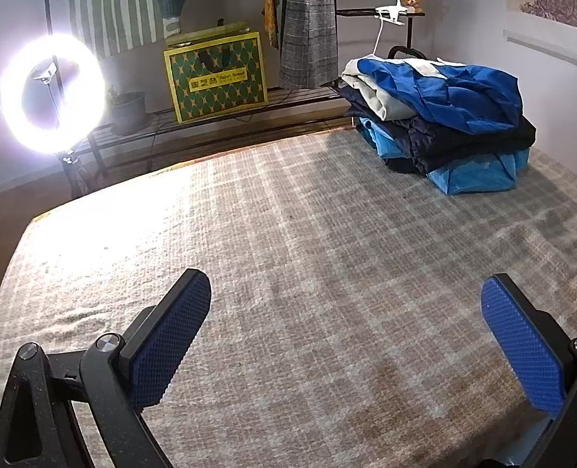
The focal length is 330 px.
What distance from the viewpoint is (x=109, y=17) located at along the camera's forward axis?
0.843 meters

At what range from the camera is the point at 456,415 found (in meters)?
0.262

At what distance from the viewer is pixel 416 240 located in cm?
44.6

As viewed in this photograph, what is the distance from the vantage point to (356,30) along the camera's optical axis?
1401 millimetres

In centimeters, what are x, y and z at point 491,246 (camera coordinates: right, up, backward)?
(28.1, -2.6, -40.3)

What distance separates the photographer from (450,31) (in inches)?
53.51

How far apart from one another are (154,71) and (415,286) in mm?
1231

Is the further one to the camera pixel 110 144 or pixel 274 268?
pixel 110 144

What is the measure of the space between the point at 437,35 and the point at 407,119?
4.814ft

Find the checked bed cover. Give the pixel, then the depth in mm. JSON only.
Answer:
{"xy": [289, 271], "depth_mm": 442}

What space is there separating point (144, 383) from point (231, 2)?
56.74 inches

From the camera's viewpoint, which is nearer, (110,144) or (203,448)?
(203,448)

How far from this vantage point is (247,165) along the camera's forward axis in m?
0.653

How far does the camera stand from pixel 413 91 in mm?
485

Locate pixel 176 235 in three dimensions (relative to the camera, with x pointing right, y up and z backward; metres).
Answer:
(-0.186, -0.007, -0.527)

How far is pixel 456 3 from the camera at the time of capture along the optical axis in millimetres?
1219

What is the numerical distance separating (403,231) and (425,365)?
216mm

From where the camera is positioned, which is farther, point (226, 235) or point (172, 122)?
point (172, 122)
